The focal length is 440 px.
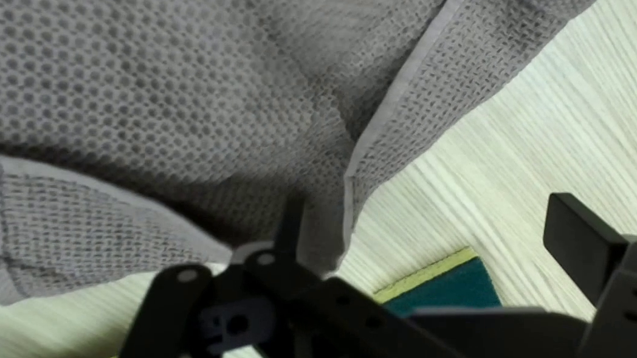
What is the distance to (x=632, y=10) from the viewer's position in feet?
0.74

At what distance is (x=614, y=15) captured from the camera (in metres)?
0.22

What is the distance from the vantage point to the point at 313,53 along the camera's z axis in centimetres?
20.0

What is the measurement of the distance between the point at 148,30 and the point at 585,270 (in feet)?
0.58

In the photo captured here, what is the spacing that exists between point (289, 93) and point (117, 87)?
7.0 centimetres

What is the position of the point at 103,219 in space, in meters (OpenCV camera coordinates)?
(-0.096, 0.018, 0.206)

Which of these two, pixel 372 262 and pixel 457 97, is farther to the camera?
pixel 372 262

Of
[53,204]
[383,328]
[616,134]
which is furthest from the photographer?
[616,134]

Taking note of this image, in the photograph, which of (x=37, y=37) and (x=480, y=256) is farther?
(x=480, y=256)

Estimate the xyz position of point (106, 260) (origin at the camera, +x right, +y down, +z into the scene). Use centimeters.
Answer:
(-10.1, 3.9, 22.1)

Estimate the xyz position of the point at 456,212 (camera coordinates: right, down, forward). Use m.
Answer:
(0.083, 0.020, 0.264)

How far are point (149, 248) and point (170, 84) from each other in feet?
0.28

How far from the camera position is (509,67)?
0.22m

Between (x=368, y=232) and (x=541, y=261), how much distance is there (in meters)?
0.12

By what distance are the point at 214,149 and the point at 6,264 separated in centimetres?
10.8

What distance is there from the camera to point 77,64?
0.17 meters

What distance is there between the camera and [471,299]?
0.27m

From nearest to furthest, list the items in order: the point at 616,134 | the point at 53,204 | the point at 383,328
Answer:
the point at 383,328, the point at 53,204, the point at 616,134

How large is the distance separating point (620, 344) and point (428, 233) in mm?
195

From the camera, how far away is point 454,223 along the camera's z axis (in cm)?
26.7

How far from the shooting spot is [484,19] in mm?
209

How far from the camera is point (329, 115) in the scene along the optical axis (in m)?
0.21

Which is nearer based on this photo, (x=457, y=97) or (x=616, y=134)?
(x=457, y=97)
